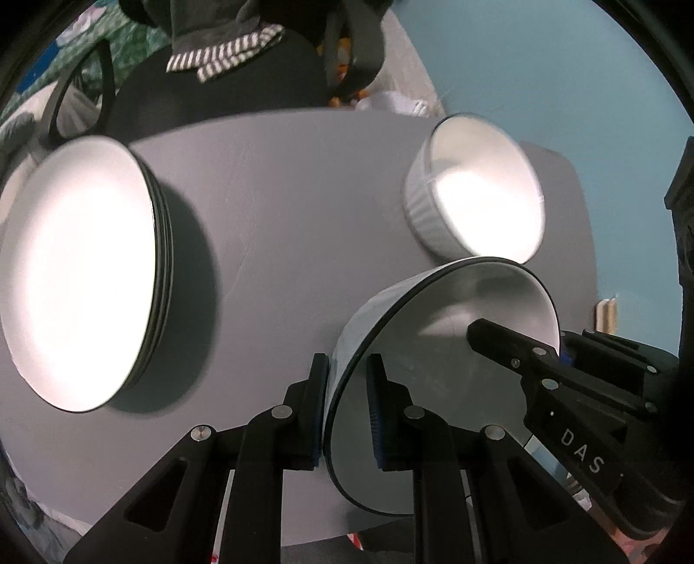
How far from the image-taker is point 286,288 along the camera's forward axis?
176 mm

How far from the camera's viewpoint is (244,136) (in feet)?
0.536

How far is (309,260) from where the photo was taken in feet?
0.587

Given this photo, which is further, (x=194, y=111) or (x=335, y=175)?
(x=194, y=111)

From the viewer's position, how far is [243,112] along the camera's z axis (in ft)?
1.155

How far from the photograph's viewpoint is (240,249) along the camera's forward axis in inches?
6.57

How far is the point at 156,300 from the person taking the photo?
4.56 inches

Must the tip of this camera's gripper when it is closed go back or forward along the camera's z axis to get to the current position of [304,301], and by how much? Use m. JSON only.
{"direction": "forward", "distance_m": 0.048}

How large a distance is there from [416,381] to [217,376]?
0.430 ft

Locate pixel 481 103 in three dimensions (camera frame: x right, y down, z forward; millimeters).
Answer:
(276, -387, 394)

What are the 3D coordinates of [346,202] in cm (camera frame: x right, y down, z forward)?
(0.0, -6.4, 18.4)

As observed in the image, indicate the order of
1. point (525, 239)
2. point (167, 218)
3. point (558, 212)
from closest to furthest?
point (167, 218) → point (525, 239) → point (558, 212)

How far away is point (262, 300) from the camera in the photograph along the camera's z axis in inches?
6.77

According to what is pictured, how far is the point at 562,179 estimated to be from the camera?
0.257m

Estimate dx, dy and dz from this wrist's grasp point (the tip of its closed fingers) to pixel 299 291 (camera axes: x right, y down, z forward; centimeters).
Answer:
(-3.1, -3.6, 4.7)

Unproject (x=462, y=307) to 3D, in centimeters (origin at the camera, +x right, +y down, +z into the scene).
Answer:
(5.9, 0.7, 12.8)

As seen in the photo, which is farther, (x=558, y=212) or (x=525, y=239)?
(x=558, y=212)

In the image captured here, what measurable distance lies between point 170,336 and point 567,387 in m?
0.220

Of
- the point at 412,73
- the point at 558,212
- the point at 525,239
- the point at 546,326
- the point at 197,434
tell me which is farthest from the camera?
the point at 412,73

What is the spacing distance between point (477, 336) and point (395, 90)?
85.6 centimetres

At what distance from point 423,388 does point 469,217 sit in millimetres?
126

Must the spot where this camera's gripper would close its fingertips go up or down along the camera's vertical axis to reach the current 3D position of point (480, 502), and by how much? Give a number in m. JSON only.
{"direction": "down", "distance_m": 0.020}

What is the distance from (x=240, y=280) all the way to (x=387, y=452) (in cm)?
14.3

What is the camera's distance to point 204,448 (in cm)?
5.6

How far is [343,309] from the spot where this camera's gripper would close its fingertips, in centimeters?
6.0

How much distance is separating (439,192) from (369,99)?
1.747ft

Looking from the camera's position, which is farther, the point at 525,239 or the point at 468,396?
the point at 525,239
